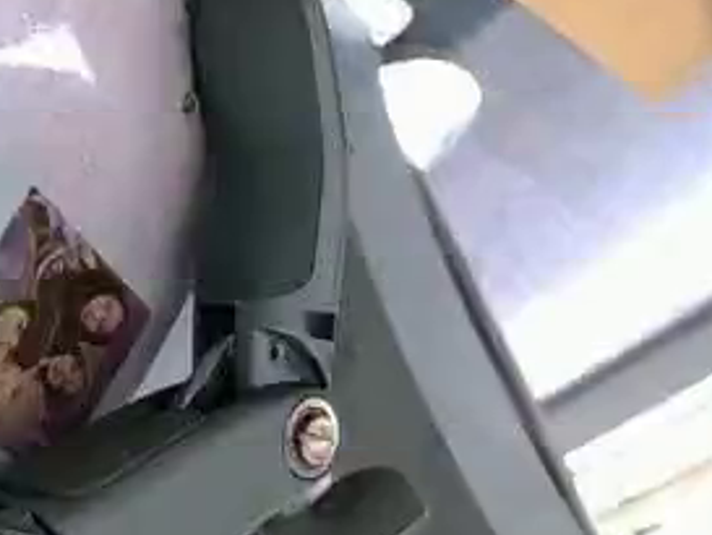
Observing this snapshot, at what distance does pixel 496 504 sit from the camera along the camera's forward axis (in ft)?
3.805

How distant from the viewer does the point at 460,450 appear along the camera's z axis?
1174mm

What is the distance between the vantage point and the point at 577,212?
2.486 metres

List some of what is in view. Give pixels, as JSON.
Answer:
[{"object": "card", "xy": [9, 121]}]

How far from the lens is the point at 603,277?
2.823 meters

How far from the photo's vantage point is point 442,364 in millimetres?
1274

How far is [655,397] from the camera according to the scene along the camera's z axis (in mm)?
3285

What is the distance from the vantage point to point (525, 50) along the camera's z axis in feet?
6.229
